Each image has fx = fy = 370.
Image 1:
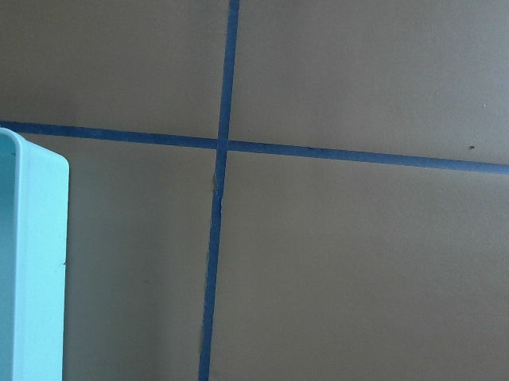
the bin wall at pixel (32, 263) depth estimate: 28 cm
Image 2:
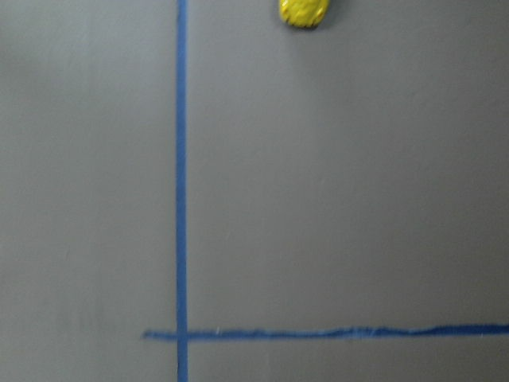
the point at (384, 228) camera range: 35 cm
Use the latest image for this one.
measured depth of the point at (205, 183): 36 cm
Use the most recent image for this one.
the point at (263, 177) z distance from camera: 36 cm
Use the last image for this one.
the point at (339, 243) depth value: 35 cm
